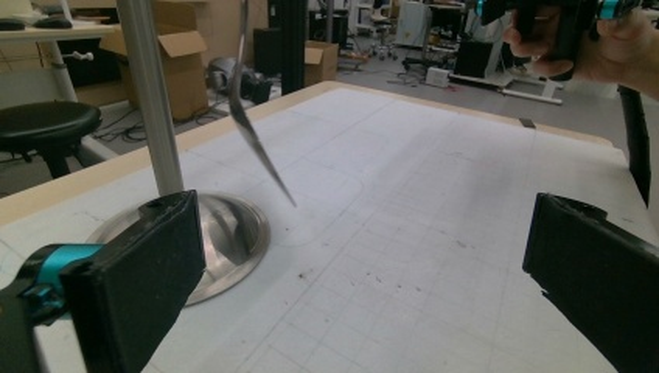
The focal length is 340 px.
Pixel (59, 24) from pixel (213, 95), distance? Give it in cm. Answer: 124.6 cm
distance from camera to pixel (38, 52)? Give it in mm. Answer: 1561 mm
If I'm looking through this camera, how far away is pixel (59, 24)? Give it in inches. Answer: 50.4 in
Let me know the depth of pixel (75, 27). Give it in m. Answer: 1.321 m
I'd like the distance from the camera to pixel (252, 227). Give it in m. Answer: 0.302 m
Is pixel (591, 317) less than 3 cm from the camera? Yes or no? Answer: no
